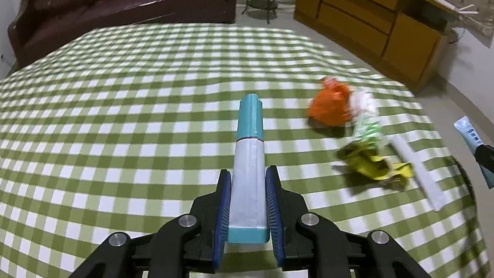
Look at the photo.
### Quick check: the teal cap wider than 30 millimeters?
no

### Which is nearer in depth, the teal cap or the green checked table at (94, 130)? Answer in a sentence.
The teal cap is in front.

